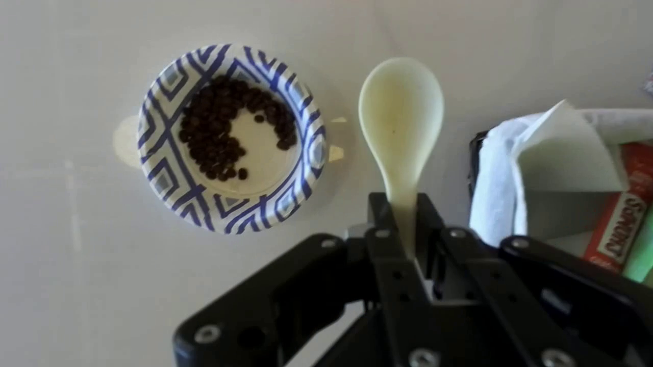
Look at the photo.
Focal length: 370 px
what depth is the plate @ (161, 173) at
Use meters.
0.302 meters
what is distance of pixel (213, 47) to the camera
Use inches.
11.2 inches
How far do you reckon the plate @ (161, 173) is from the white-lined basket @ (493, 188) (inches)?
9.7 inches
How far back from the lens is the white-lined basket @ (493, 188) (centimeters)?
23.3 centimeters
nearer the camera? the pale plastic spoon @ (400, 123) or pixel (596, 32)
the pale plastic spoon @ (400, 123)
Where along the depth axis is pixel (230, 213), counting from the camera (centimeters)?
31.2 centimeters
